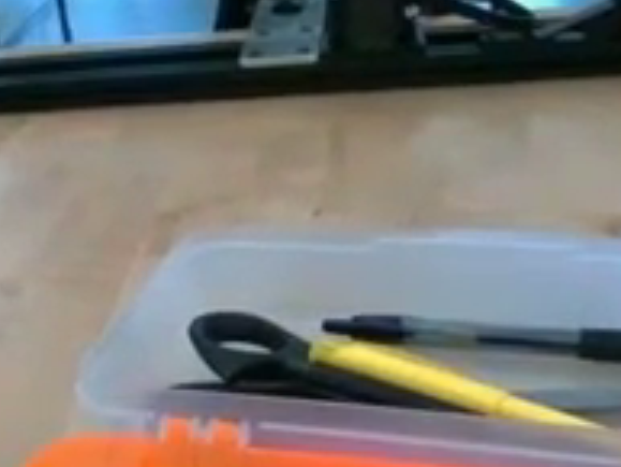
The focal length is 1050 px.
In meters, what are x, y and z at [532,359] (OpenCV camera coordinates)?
(0.077, 0.045, 0.387)

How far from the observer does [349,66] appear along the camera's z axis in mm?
676

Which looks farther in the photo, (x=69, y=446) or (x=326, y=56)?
(x=326, y=56)

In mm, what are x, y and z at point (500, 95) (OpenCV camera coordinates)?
(107, -79, 661)

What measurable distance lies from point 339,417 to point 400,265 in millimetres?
128

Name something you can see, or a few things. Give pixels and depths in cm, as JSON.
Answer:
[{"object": "yellow pencil", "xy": [442, 378], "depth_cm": 33.5}]

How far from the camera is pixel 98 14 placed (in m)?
3.25

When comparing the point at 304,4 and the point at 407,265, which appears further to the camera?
the point at 304,4

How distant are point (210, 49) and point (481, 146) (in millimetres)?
225

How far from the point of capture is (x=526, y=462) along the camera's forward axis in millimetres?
274

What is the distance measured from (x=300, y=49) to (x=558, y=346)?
362mm

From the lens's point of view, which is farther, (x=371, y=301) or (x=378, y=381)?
(x=371, y=301)

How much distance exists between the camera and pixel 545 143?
1.918ft

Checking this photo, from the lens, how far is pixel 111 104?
69.4 cm

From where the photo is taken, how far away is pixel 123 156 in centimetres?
60.4

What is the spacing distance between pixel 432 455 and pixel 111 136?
406 millimetres

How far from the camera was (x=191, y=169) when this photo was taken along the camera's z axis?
58.1 cm

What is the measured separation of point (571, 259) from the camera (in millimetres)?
422
